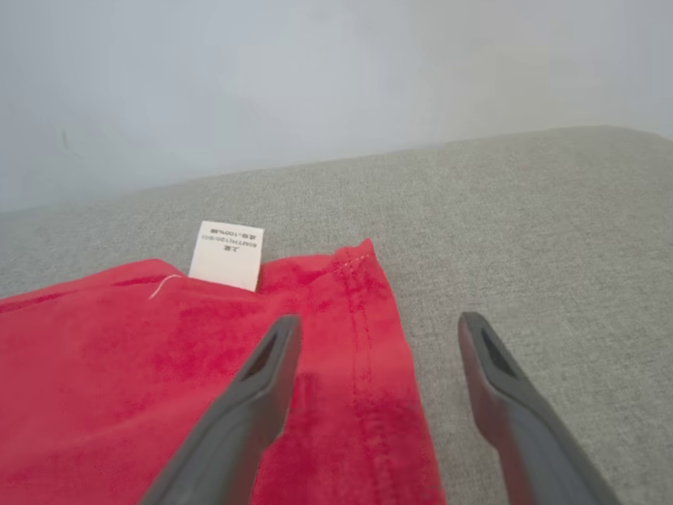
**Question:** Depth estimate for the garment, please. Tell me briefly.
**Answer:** About 5.4 in.

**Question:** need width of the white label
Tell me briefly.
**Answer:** The white label: about 1.1 in.

